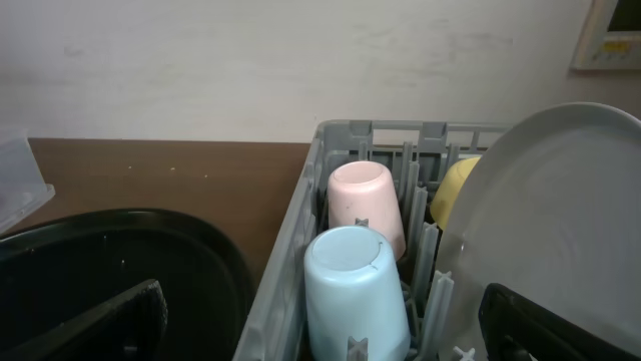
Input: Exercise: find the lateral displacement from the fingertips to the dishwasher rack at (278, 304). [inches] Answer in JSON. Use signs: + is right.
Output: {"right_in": -0.9}
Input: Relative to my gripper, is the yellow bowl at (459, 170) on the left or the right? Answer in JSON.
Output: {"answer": "right"}
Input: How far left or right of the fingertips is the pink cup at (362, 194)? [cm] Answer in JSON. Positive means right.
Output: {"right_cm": 3.6}
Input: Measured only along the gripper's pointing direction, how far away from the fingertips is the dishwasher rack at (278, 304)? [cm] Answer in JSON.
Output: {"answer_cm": 7.6}
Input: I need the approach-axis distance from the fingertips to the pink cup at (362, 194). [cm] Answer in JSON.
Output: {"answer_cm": 17.3}
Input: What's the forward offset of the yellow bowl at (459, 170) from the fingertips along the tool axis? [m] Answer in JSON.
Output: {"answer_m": 0.225}
